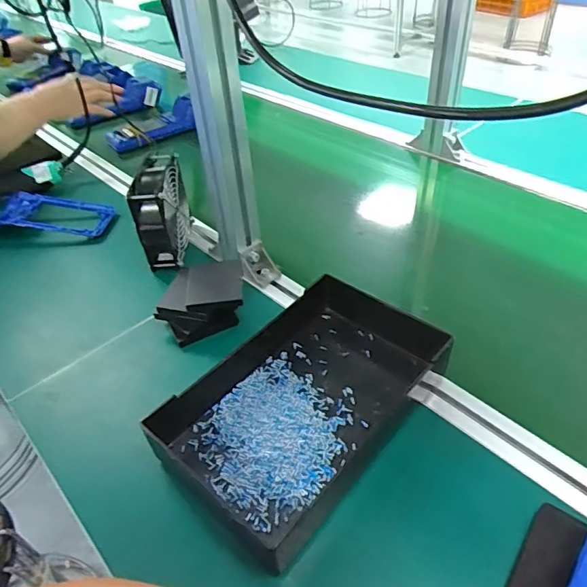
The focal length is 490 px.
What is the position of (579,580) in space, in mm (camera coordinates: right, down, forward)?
(190, 191, 326)

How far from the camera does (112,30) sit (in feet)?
5.251

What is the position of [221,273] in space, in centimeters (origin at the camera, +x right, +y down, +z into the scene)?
(-8.9, -2.5, 60.7)

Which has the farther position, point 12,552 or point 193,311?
point 12,552

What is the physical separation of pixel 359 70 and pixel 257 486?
1412mm

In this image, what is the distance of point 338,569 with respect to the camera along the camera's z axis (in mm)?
377

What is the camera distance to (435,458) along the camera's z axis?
1.408 feet

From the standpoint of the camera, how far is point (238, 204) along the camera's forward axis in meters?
0.587

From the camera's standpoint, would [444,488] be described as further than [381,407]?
No

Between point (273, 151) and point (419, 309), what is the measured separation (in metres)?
0.442

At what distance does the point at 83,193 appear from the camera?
931 mm

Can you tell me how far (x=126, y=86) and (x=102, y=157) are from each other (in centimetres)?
31.2

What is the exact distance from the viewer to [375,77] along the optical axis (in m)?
1.533

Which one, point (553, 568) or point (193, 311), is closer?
point (553, 568)

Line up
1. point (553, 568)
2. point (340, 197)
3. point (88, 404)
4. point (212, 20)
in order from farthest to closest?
point (340, 197) → point (88, 404) → point (212, 20) → point (553, 568)

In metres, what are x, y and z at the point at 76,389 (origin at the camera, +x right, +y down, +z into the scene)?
(-0.232, 0.103, 0.523)

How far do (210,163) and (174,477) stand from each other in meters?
0.337

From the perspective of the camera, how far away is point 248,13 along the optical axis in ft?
4.635

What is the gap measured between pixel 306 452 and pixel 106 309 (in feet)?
2.109

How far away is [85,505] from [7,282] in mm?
419

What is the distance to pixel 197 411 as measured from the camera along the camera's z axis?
18.22 inches

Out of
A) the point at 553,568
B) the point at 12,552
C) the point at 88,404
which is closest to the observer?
the point at 553,568

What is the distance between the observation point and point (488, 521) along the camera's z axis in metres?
0.389
